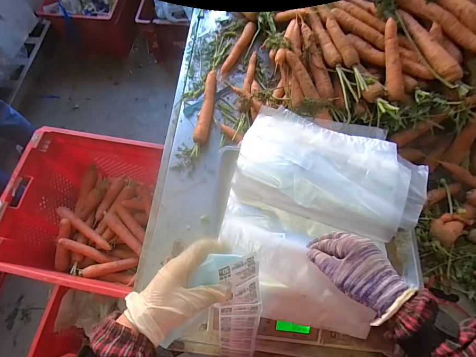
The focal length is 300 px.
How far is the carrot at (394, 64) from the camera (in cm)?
58.5
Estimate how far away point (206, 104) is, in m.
0.70
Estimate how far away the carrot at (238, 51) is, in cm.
79.3
